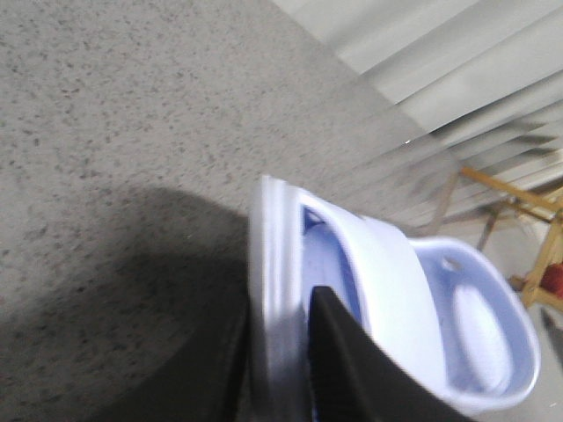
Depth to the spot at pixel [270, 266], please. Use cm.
11.0
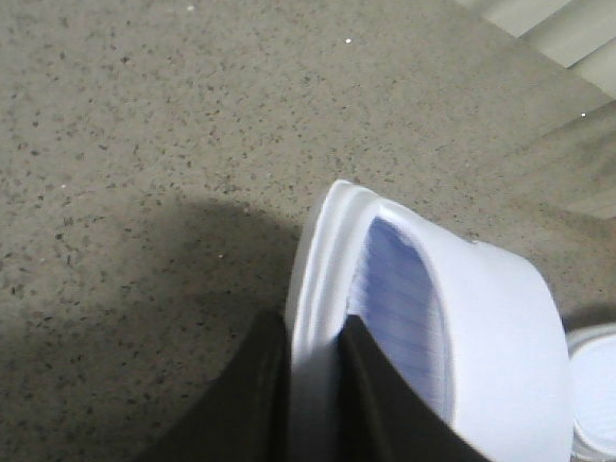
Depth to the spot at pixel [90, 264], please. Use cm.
18.5
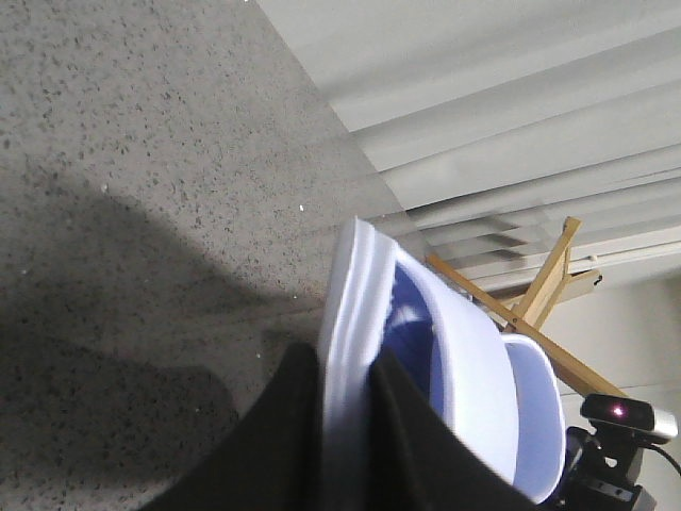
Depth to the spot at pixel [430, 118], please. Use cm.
64.4
